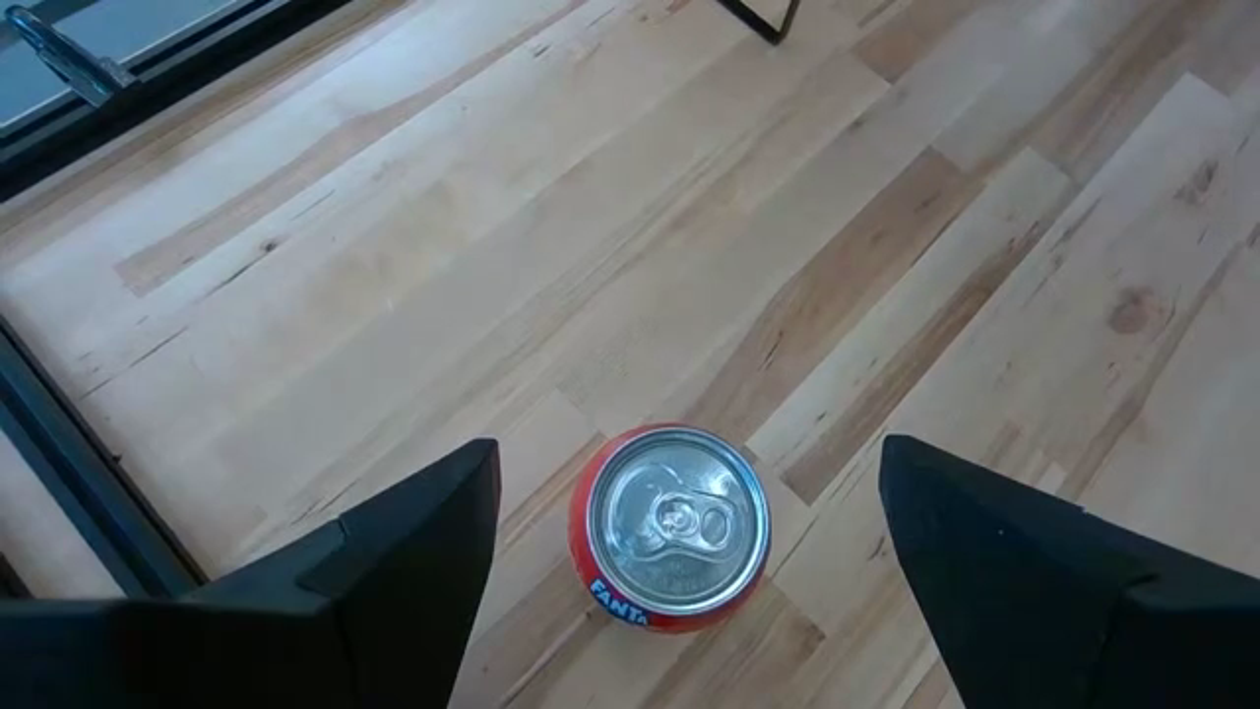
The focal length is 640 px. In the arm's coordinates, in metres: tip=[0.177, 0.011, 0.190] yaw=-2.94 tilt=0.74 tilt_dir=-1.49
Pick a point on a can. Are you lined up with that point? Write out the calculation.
Can: at (666, 505)
Where the gripper would land, going straight down: (639, 531)
Error right in the picture ≈ 0.008 m
Error up in the picture ≈ 0.008 m
Picture right, in the arm's axes = (cos(yaw), sin(yaw)) = (cos(-2.94), sin(-2.94)) = (-0.980, -0.200)
Picture up, in the arm's axes = (-sin(yaw), cos(yaw)) = (0.200, -0.980)
Move = error right · picture right + error up · picture up = 0.008 · (-0.980, -0.200) + 0.008 · (0.200, -0.980) = (-0.006, -0.009) m
Goal = tip + move = (0.177, 0.011) + (-0.006, -0.009) = (0.171, 0.002) m
Distance to move = √((-0.006)² + (-0.009)²) = 0.011 m
Lined up (within 0.02 m)? 0.011 < 0.02, so yes
